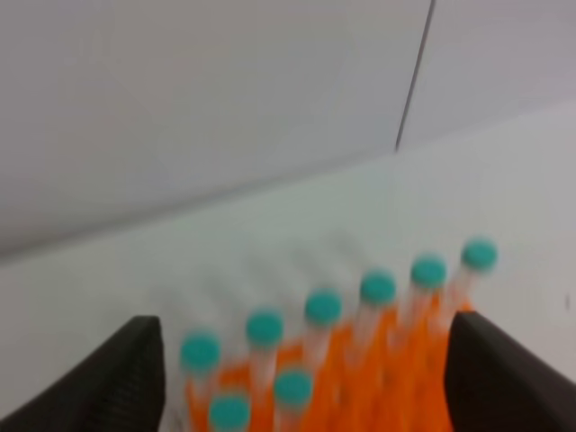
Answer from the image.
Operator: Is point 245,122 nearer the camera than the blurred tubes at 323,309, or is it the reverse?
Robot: The blurred tubes at 323,309.
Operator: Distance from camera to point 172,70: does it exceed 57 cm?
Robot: No.
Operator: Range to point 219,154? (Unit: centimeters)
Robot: 46.8 cm.
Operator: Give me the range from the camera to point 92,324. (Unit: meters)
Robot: 0.407 m.
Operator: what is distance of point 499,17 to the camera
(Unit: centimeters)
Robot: 50.1 cm.
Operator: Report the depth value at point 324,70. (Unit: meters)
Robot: 0.451 m.
